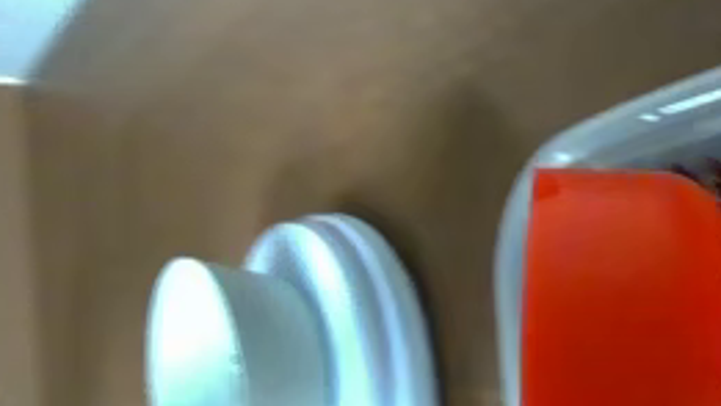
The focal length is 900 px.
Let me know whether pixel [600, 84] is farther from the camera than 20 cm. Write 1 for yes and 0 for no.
1
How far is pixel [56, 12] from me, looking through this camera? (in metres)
1.00
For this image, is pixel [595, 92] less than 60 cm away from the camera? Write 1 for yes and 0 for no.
1
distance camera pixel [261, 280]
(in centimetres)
42
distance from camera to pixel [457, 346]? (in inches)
15
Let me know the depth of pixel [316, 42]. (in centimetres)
50
